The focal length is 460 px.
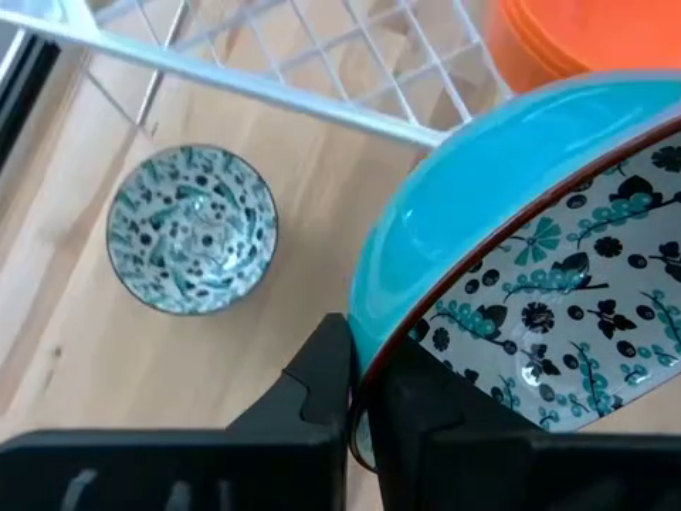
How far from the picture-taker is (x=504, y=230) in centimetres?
7.1

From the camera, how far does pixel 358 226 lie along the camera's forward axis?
375mm

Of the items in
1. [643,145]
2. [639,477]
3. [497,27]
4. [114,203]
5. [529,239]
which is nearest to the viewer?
[639,477]

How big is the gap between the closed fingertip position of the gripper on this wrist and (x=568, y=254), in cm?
8.0

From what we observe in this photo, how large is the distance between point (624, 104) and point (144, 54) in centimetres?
22.8

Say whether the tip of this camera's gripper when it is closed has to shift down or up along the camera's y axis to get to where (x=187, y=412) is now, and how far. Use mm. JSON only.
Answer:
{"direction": "down", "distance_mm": 103}

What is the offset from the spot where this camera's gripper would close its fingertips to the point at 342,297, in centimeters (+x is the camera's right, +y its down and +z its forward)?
(-0.4, 1.3, 25.7)

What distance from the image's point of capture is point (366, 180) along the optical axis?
0.379 meters

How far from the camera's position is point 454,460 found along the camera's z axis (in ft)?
0.175

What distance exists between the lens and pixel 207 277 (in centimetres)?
35.3

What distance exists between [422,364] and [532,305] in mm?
89

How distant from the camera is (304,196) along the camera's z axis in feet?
1.236

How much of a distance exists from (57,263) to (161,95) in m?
0.164

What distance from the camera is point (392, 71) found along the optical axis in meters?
0.391

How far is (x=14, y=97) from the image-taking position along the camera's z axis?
0.374 metres

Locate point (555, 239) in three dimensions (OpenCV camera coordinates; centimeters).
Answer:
(6.6, -0.5, 14.5)

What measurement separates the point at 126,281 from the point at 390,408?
0.282 m

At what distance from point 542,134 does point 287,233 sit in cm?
30.3

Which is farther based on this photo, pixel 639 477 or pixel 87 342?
pixel 87 342

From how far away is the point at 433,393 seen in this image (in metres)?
0.068

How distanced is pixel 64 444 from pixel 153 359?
0.356 m

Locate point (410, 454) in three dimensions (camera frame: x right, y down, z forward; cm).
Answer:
(1.0, 2.9, 6.6)

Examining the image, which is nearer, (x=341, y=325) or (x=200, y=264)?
(x=341, y=325)

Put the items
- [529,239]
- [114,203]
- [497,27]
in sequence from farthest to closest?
[114,203]
[497,27]
[529,239]

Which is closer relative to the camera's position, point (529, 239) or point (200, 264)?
point (529, 239)

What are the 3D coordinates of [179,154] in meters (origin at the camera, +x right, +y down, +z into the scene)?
(-0.115, -0.072, 0.323)

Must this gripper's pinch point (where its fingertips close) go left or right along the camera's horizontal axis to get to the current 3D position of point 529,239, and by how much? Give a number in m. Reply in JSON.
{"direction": "right", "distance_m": 0.053}
